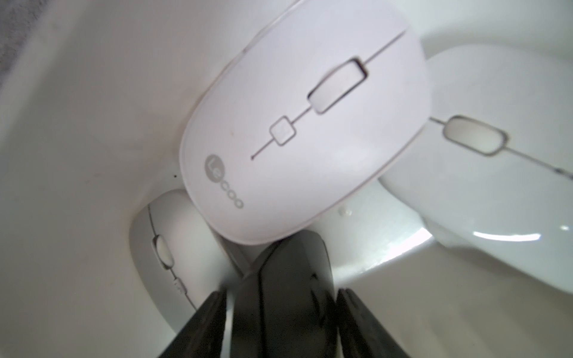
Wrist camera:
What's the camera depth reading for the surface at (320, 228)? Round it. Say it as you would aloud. Four inches.
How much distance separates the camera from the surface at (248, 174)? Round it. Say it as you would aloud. Three inches.
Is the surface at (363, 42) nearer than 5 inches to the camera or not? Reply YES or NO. YES.
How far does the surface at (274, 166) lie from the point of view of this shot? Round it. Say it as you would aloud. Three inches.
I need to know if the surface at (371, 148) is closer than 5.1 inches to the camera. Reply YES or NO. YES.
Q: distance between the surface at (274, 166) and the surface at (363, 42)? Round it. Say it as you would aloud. Two inches.
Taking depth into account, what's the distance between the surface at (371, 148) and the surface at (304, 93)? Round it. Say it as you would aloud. One inch.
